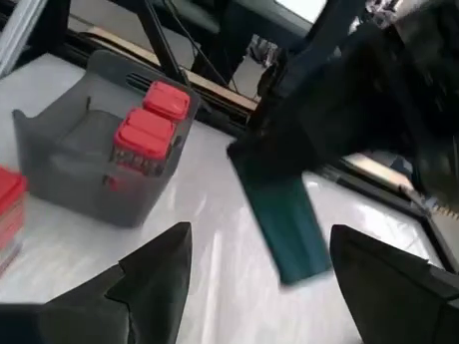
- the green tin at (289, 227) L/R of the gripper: right
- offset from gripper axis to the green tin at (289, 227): 1.8cm to the right; 2.6cm down
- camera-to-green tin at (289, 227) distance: 16.7cm
